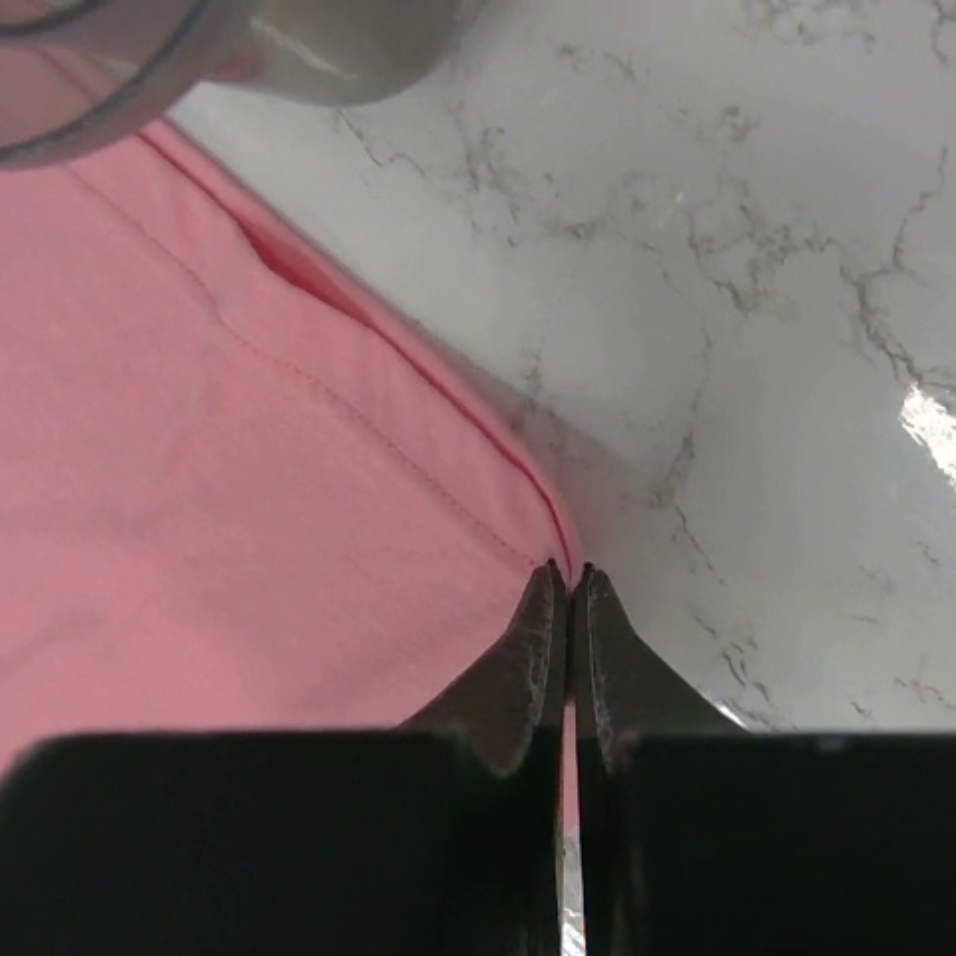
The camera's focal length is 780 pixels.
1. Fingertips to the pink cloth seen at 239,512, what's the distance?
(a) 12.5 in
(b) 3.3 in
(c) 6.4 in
b
